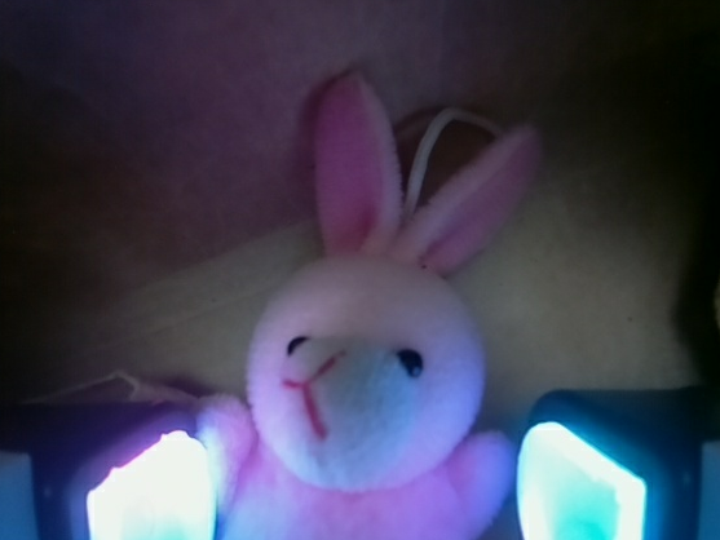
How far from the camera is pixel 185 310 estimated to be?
8.1 cm

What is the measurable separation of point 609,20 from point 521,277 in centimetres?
5.1

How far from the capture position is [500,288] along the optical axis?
8.8cm

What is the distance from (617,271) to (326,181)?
6.4 centimetres

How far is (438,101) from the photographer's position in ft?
0.257

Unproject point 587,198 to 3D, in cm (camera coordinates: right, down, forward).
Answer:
(4.8, -1.5, 8.9)

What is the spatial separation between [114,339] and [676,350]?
116mm

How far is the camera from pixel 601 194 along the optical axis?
0.293 ft

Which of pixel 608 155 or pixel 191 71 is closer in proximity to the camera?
pixel 191 71

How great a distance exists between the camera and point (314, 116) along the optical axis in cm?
7.3

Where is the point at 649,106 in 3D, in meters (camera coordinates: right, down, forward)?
(0.061, -0.034, 0.087)

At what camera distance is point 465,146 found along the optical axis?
0.269 feet

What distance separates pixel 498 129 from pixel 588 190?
0.081ft

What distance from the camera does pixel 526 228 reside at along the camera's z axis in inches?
3.48

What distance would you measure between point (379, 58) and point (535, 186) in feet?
0.137

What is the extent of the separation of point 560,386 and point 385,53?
0.235 ft

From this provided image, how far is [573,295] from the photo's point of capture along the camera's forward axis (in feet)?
0.288

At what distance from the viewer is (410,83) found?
0.075 metres

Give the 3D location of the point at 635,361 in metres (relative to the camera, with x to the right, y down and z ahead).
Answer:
(0.058, 0.019, 0.087)

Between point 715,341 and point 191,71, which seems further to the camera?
point 715,341
